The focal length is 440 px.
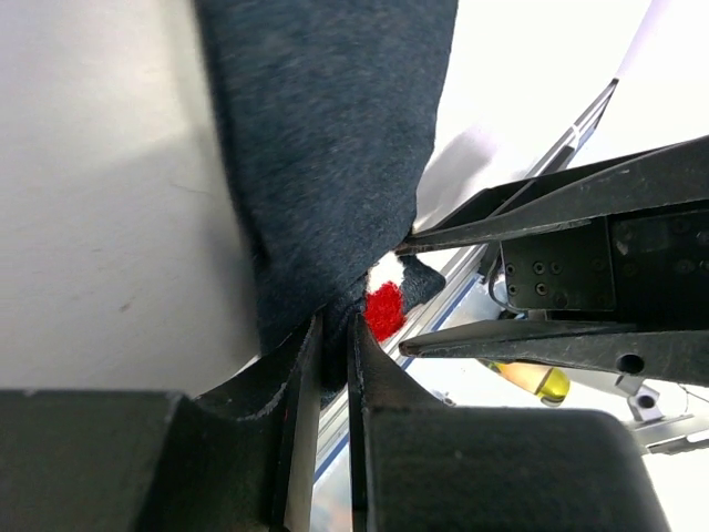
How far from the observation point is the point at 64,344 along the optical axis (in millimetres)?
81

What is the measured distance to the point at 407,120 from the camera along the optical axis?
13.6 centimetres

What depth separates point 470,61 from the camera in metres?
0.166

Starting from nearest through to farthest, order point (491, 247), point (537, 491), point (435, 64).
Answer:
1. point (537, 491)
2. point (435, 64)
3. point (491, 247)

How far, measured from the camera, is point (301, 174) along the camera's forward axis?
0.110 metres

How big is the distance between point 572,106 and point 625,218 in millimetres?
282

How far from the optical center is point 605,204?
15.3 cm

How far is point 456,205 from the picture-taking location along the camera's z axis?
24.8cm

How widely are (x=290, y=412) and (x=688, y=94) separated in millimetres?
677

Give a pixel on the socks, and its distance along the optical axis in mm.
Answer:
(334, 145), 114 mm

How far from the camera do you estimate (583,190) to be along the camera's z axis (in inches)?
6.10

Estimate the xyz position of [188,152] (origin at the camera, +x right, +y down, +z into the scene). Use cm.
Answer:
(-3.1, -2.2, 8.2)

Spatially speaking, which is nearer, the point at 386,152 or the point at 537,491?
the point at 537,491

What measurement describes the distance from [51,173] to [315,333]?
0.252 ft

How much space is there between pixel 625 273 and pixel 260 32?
0.165 m

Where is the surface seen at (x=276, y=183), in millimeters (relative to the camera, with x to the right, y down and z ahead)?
(-18, -21, 104)

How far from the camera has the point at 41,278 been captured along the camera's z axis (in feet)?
0.233

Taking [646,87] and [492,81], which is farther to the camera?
[646,87]
